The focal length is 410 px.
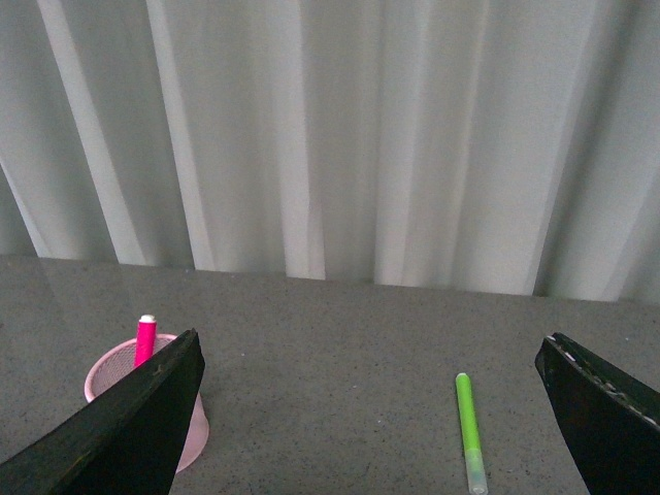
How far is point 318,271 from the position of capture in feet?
2.145

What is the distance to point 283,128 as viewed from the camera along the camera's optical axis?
1.788 feet

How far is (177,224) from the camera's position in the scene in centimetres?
68.7

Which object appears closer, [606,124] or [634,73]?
[634,73]

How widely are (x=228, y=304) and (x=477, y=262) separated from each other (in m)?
0.372

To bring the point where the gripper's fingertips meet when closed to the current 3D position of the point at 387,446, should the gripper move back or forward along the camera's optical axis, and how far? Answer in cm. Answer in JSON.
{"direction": "forward", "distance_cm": 29.0}

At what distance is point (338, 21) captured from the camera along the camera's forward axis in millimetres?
492

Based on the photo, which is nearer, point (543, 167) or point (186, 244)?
point (543, 167)

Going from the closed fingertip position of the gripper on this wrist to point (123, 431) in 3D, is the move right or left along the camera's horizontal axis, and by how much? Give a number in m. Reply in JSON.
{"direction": "left", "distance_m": 0.043}

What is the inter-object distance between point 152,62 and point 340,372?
479 millimetres

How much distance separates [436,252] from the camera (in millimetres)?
628

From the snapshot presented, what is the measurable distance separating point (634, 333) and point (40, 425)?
0.702 m

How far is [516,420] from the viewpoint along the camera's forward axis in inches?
16.17

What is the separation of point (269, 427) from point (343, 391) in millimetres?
88

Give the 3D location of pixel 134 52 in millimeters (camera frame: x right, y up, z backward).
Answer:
(-265, 272, -550)

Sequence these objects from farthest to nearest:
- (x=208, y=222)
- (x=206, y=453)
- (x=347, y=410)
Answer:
1. (x=208, y=222)
2. (x=347, y=410)
3. (x=206, y=453)

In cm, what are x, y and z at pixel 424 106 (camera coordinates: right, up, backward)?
(11.6, 18.1, -50.7)

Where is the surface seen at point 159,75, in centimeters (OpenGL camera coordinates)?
(-23.6, 24.5, -56.3)

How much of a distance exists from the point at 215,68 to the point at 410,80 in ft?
0.821

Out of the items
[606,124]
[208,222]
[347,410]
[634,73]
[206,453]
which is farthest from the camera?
[208,222]

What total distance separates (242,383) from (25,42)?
1.783 feet

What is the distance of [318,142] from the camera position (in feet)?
1.810

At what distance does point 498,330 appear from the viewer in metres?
0.534

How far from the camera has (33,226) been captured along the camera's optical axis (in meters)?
0.682

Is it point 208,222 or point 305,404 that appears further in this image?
point 208,222

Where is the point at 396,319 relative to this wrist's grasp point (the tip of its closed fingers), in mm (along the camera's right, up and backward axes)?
(82, -68, -458)

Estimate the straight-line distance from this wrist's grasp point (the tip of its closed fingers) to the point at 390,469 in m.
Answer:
0.324
